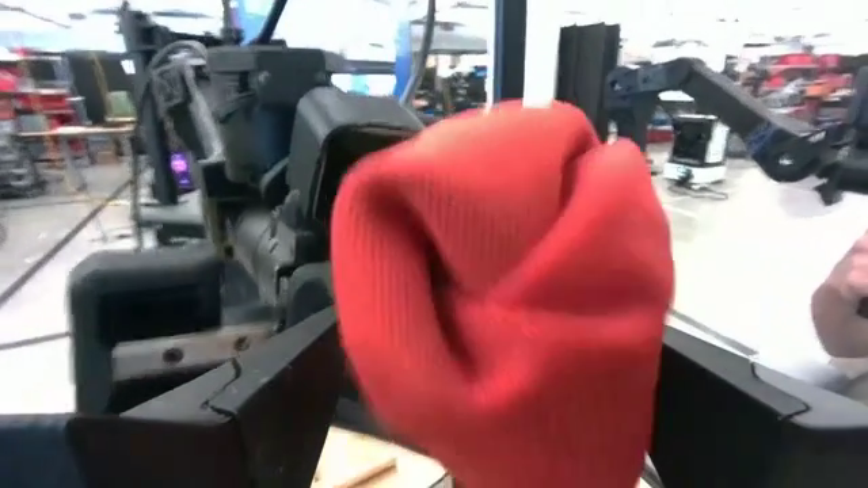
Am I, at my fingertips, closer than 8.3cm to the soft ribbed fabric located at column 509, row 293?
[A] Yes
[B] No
[A]
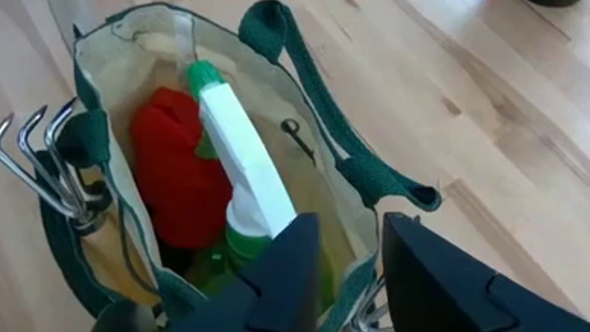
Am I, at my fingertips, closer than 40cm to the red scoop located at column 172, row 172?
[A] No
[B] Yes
[B]
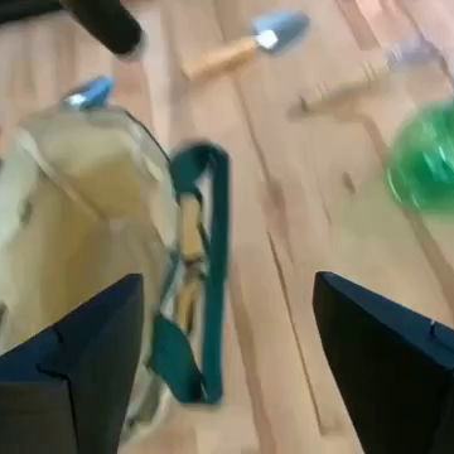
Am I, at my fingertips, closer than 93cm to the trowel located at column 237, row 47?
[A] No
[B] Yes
[B]
